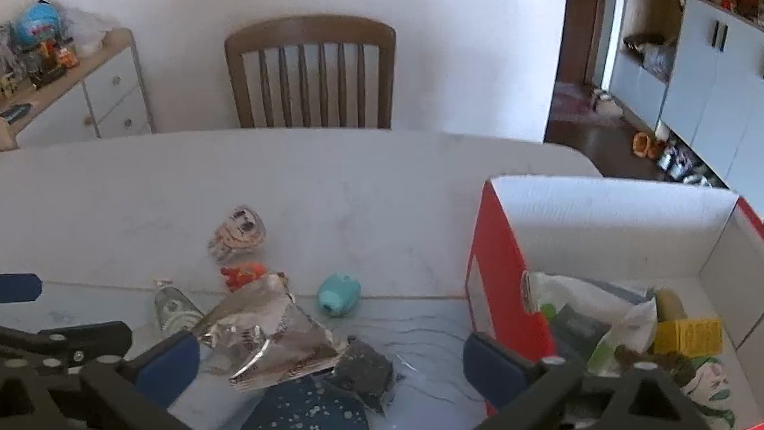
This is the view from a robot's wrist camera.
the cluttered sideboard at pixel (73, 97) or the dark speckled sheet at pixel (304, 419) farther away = the cluttered sideboard
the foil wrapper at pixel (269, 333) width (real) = 75 millimeters
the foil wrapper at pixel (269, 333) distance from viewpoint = 269 millimeters
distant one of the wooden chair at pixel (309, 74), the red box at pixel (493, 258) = the wooden chair
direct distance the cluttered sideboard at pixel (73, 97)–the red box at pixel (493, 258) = 973 millimeters
